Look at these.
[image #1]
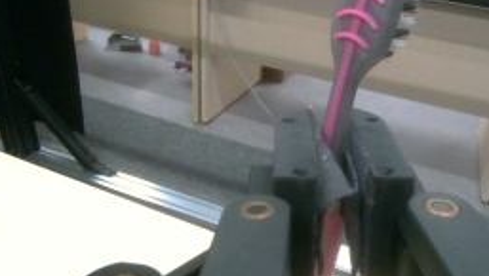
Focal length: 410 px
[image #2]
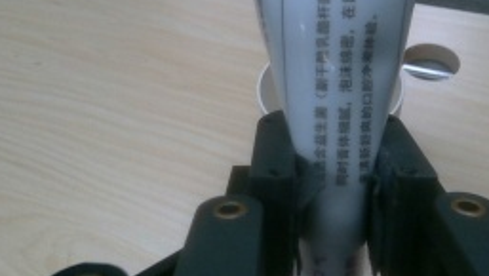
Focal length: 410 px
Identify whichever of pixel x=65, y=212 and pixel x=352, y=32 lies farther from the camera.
Pixel x=65, y=212 is the farther one.
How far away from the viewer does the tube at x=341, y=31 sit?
Estimated at 0.07 m.
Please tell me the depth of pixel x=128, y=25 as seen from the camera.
Around 0.45 m.
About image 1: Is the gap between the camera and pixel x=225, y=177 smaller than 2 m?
Yes
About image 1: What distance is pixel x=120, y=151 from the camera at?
1.55 m or so.
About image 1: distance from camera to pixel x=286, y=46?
It's 1.40 m away.
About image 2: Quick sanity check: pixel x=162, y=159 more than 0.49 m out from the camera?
No
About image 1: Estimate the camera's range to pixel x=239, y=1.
That's 1.41 m.
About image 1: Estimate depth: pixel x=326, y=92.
Depth: 2.03 m.
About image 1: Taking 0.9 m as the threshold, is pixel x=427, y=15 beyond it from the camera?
Yes
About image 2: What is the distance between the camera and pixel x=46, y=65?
0.43 m, roughly.
